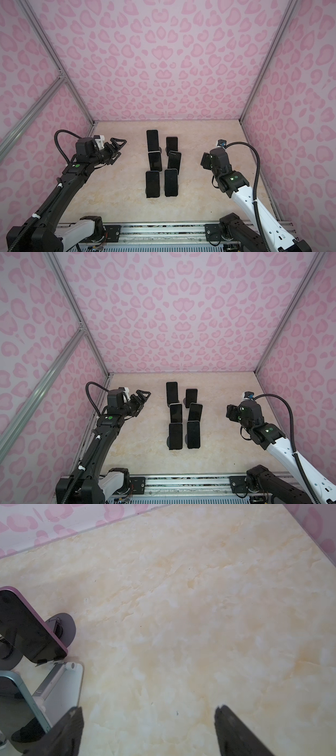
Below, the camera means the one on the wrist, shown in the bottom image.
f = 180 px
Let me know if the blue-green phone at <7, 700> or the white folding stand at <64, 689> is nearer to the fingertips.
a: the white folding stand
b: the blue-green phone
b
How far forward, along the gripper's axis, is the purple phone at <18, 623> from the tips of the jaws?
a: 6.9 in
b: 11.8 in
a
Operator question: is the purple phone at <18, 623> to the gripper's left in this view?
a: Yes
b: No
a
